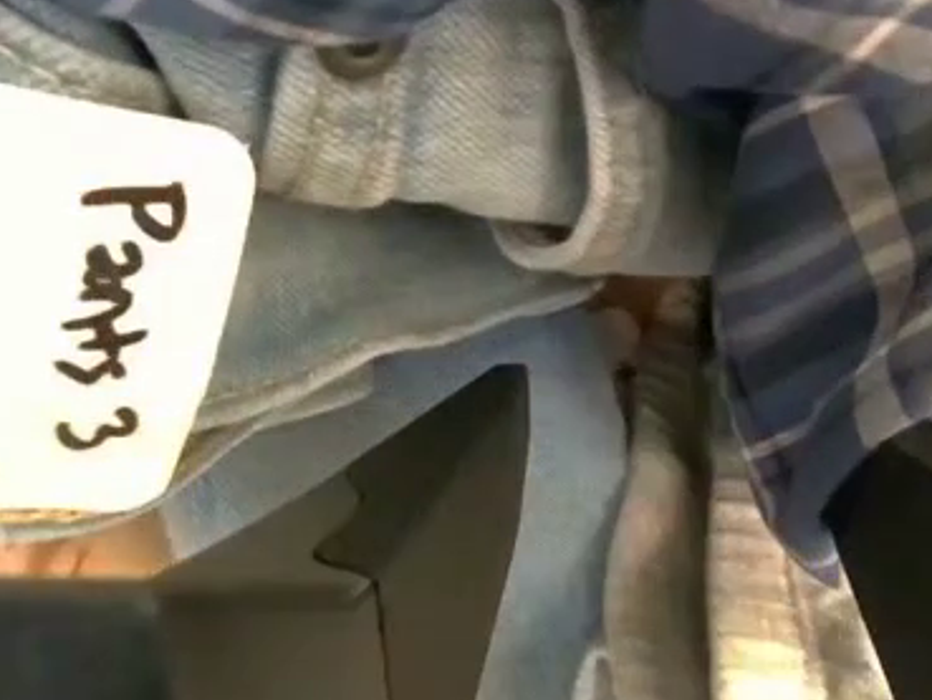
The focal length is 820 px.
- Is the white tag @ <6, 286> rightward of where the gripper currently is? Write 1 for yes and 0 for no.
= 0
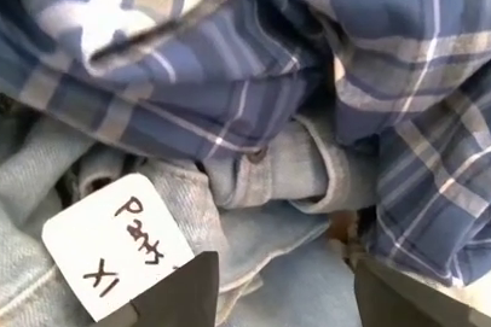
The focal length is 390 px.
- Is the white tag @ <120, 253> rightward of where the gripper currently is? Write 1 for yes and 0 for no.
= 0
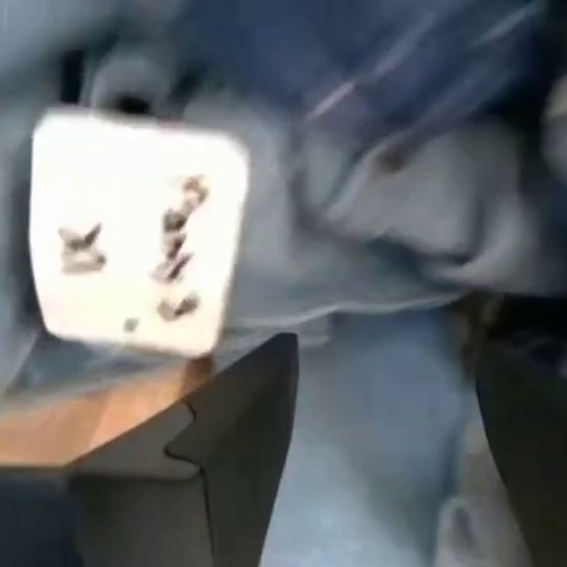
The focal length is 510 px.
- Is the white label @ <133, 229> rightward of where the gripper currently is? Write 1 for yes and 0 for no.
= 0
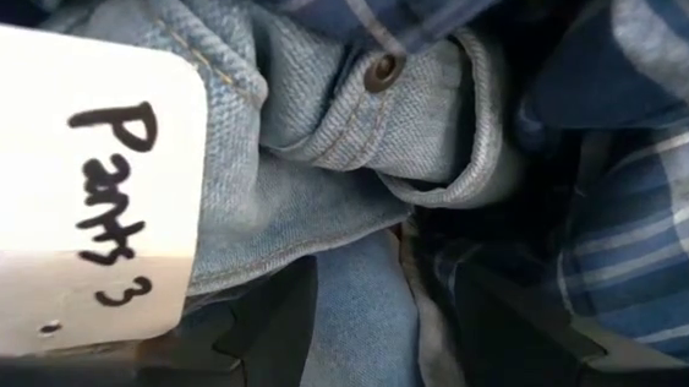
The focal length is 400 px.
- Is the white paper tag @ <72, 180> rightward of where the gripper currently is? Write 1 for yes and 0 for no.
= 0
